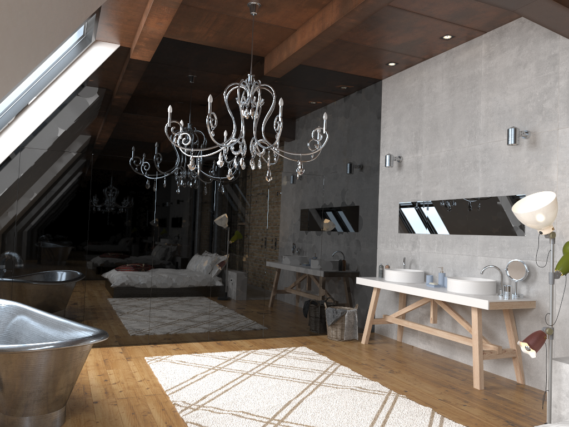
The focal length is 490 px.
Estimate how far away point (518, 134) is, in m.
4.391
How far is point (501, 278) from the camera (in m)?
4.500
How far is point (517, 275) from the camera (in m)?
4.326
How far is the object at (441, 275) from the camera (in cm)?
516.7
